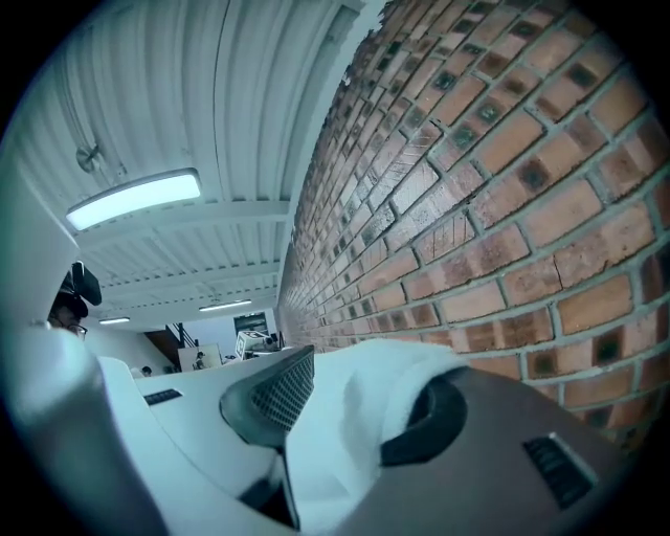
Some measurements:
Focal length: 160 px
[request] What distance separates the spot at (263, 298) from the camera? Round it.
[reply] Around 401 centimeters.
[request] is the spot at (299, 267) more distant from the lens than the spot at (282, 284)
[reply] no
[request] Determine whether the spot at (199, 294) is positioned at a distance of less than 730 centimeters from the camera.
[reply] yes
[request] How far is the spot at (272, 242) from me, looking through this camera? Round it.
[reply] Roughly 216 centimeters from the viewpoint.
[request] does the spot at (206, 291) sit closer to the lens than the spot at (326, 336) does
[reply] no
